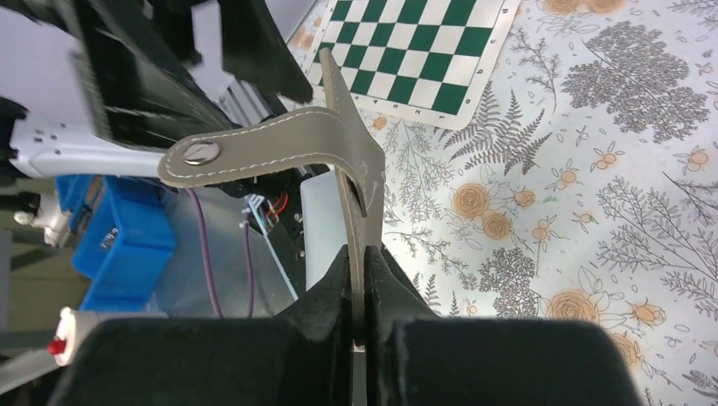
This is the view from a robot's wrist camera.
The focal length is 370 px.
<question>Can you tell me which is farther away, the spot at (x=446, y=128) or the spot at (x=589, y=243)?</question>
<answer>The spot at (x=446, y=128)</answer>
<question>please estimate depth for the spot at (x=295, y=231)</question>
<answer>~552 mm</answer>
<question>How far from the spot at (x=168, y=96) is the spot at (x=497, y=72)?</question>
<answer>~355 mm</answer>
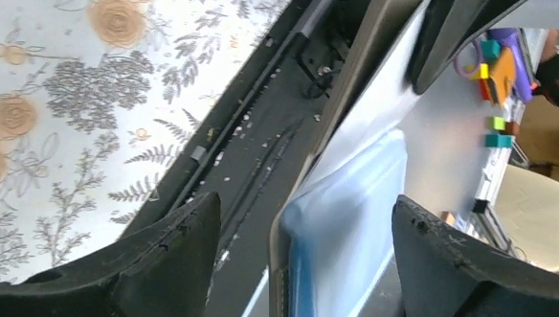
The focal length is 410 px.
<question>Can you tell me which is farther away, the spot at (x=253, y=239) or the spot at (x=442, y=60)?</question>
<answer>The spot at (x=253, y=239)</answer>
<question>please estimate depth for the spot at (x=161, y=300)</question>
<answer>~93 mm</answer>
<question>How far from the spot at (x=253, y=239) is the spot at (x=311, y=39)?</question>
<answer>~230 mm</answer>
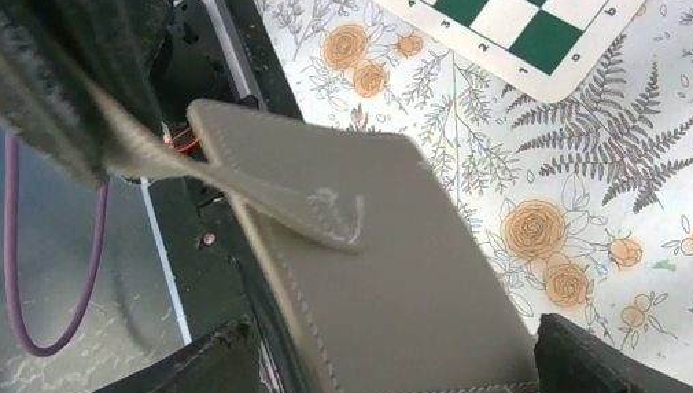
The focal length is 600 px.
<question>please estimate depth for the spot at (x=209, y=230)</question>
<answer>~487 mm</answer>
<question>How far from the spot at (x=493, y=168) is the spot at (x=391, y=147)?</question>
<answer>~224 mm</answer>
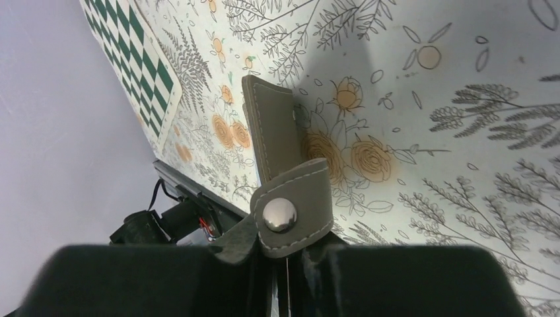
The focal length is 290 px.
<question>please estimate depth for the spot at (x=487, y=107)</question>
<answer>~104 mm</answer>
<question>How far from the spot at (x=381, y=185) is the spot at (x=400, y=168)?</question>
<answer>~20 mm</answer>
